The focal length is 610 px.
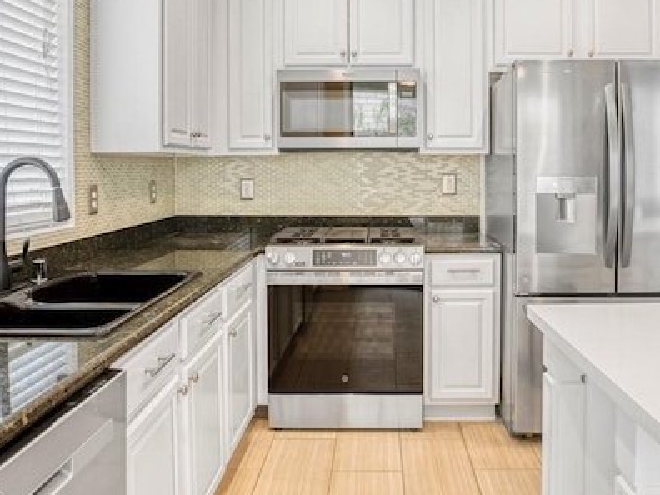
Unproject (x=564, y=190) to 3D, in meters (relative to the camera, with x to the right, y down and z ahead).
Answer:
(1.05, -0.25, 2.65)

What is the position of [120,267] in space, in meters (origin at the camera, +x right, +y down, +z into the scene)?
(-0.77, 0.07, 2.32)

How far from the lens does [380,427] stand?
3.02m

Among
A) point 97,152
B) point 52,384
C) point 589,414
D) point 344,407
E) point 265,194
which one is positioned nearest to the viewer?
point 52,384

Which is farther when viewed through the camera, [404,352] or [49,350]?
[404,352]

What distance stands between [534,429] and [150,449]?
1.87 meters

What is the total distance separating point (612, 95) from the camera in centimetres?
256

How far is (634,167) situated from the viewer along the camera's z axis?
260 cm

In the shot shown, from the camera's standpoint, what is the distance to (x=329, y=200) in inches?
141

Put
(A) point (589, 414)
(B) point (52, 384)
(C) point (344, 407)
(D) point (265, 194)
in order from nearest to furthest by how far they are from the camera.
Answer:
1. (B) point (52, 384)
2. (A) point (589, 414)
3. (C) point (344, 407)
4. (D) point (265, 194)

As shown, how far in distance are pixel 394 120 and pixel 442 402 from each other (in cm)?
144

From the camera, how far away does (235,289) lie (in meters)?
2.60

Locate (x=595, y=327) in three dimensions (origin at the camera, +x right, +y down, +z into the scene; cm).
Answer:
(63, 19, 143)

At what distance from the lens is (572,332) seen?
1399mm

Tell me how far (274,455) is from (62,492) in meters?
1.75

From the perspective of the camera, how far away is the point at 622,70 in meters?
2.56

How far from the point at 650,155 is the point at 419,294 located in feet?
4.00

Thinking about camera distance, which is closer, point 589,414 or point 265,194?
point 589,414

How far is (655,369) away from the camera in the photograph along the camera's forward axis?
113cm

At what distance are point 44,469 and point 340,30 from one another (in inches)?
103

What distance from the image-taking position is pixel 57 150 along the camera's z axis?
2317mm

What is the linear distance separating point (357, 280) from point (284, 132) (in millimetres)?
887
